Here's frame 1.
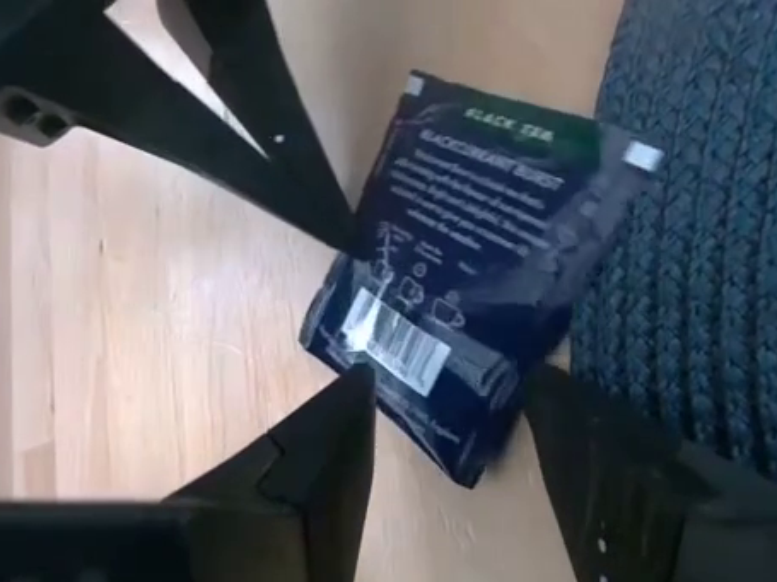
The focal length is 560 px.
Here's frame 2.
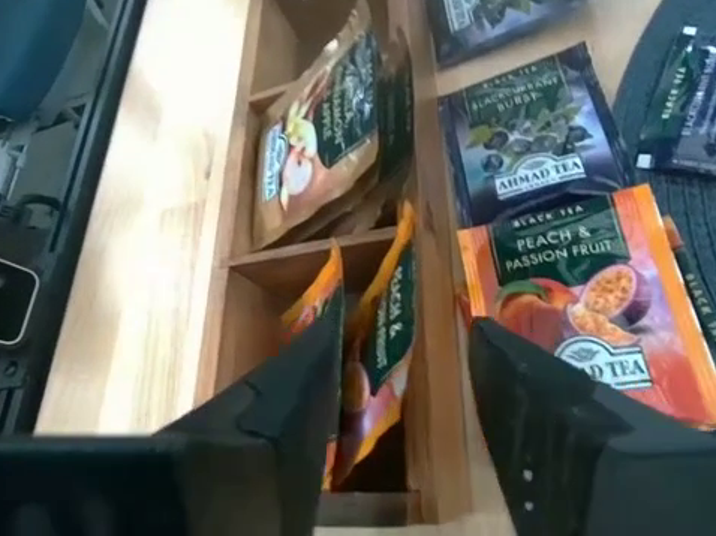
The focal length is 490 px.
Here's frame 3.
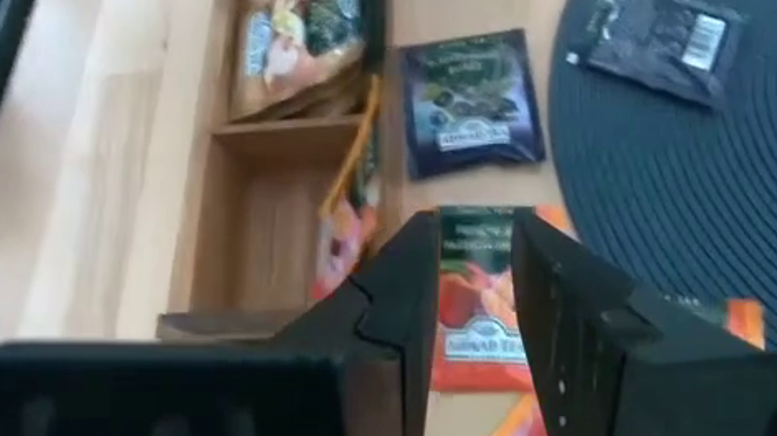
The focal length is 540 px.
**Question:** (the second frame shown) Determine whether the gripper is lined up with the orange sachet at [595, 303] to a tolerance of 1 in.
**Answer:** Nope.

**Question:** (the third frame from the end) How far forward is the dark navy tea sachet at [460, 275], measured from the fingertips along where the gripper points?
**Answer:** 0.6 in.

